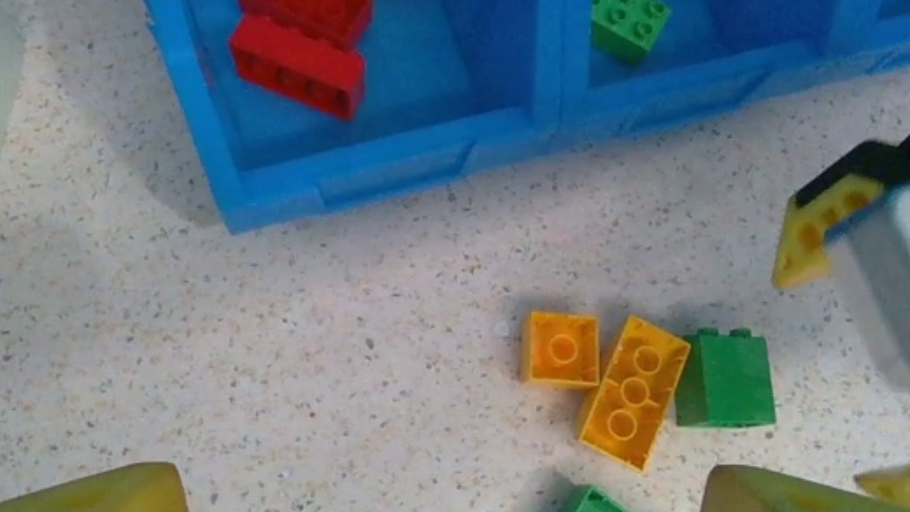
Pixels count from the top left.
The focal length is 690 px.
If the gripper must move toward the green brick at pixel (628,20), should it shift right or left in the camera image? Right
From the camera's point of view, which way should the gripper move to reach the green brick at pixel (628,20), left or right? Right
